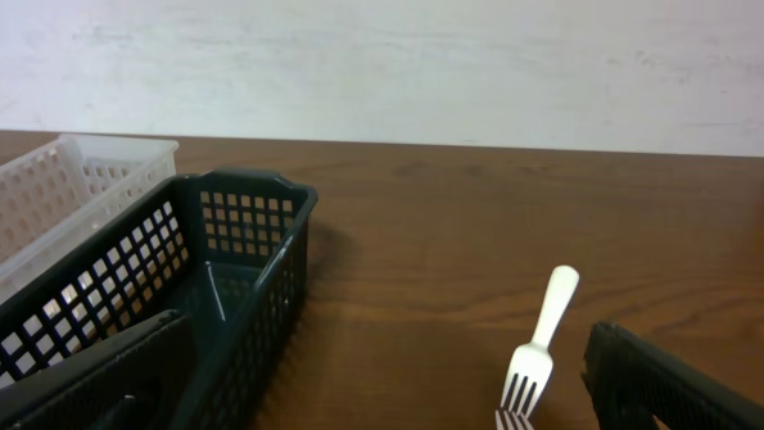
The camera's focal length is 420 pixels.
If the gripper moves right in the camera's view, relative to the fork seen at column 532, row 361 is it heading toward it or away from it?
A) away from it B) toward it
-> B
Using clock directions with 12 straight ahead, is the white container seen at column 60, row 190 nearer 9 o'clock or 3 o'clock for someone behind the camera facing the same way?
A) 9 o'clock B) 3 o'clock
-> A
